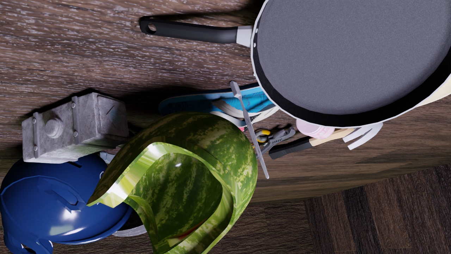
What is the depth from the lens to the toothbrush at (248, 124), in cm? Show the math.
Edges: (232, 80), (267, 178)
True span parallel to the image plane ≈ 16.5 cm
Apparent span = √((267 − 232)² + (178 − 80)²) = 104 px
Focal length ≈ 320 px
Depth = focal length × true span ÷ apparent span = 320 × 16.5 ÷ 104 = 50.8 cm
